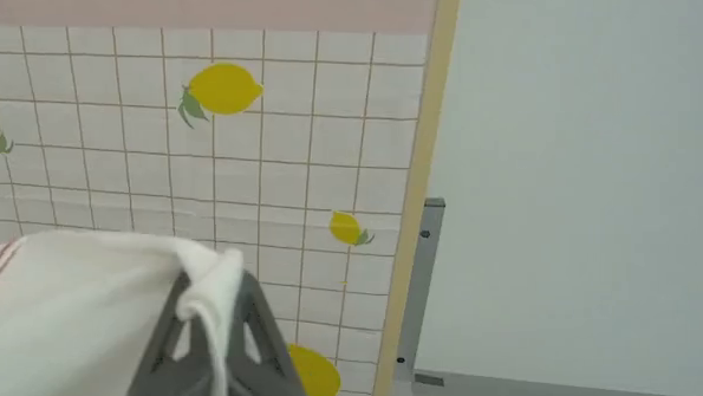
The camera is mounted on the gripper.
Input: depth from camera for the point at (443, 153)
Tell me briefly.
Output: The point at (443, 153) appears at a camera distance of 79.4 cm.
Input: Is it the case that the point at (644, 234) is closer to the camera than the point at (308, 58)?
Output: No.
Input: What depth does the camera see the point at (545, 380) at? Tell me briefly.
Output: The point at (545, 380) has a depth from the camera of 95.4 cm.
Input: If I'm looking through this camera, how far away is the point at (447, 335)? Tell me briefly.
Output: The camera sees the point at (447, 335) at a depth of 92.1 cm.
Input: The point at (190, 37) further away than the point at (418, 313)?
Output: No.
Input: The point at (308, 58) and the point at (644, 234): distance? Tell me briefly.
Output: From the point at (308, 58) to the point at (644, 234) it is 52.3 cm.
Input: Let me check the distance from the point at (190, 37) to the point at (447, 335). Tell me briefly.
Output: As the crow flies, the point at (190, 37) to the point at (447, 335) is 59.4 cm.
